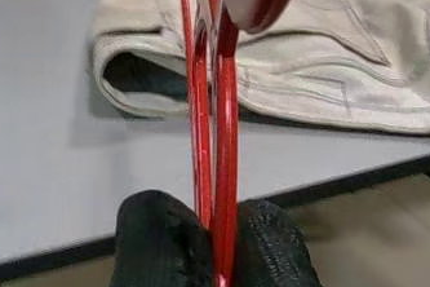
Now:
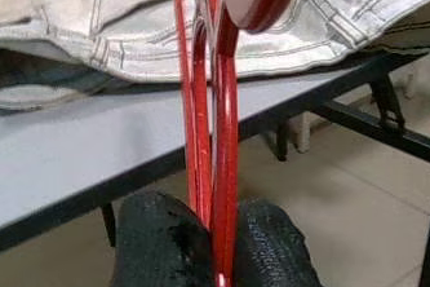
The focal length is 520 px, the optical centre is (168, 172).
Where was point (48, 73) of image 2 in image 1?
[172, 84]
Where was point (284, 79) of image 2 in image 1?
[401, 138]
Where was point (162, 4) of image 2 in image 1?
[291, 37]
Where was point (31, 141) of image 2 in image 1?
[151, 151]
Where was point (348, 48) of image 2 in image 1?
out of view
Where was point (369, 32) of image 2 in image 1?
out of view
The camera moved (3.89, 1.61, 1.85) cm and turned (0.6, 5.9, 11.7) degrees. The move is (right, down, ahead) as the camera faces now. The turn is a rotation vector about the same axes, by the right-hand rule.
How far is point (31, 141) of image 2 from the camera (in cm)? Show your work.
Match in image 1: (151, 151)
Lens distortion: small
With the camera's turn undone = (151, 151) rotated by (-0.6, -5.9, -11.7) degrees = (94, 166)
Disparity in x = 94 - 31 = 63 px
Pixels from centre = 94 - 168 = -74 px
Depth = (focal length * move right - pixels from centre * move ahead) / disparity = (520 * 3.89 - (-74) * 1.85) / 63 = (2022.8 - (-136.9)) / 63 = 2159.7 / 63 = 34.3 cm
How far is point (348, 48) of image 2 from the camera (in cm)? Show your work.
Match in image 1: out of view, so can't triangulate
Depth: about 37.1 cm
